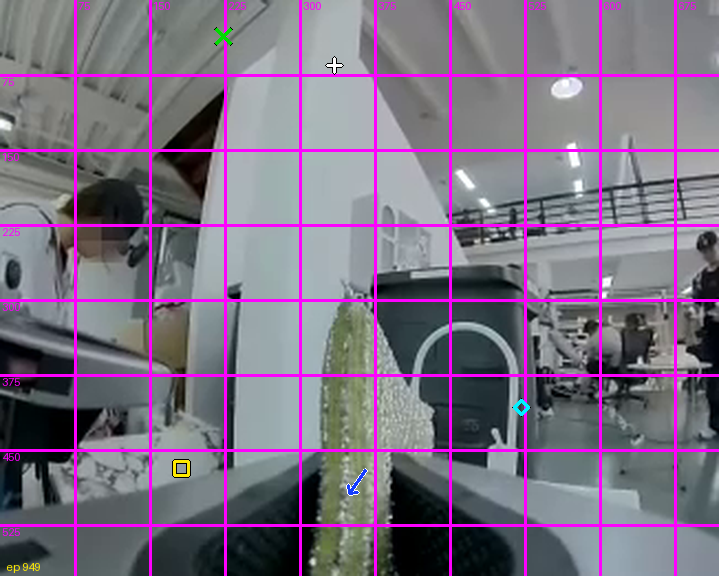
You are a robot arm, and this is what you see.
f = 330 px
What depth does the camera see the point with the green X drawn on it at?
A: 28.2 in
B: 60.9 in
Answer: B: 60.9 in
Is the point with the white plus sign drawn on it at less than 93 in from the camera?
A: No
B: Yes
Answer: B: Yes
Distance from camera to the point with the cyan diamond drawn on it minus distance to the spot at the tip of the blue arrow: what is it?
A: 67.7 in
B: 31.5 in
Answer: B: 31.5 in
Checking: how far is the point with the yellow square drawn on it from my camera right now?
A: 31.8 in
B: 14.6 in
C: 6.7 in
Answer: A: 31.8 in
